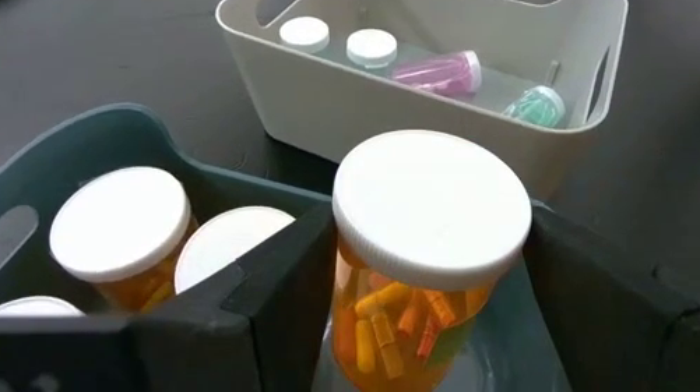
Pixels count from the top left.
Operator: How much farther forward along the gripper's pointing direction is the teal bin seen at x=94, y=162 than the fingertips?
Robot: roughly 2.7 in
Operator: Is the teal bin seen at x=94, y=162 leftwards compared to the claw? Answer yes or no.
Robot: yes
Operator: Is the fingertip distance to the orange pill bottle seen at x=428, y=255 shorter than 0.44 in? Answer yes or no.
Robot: no
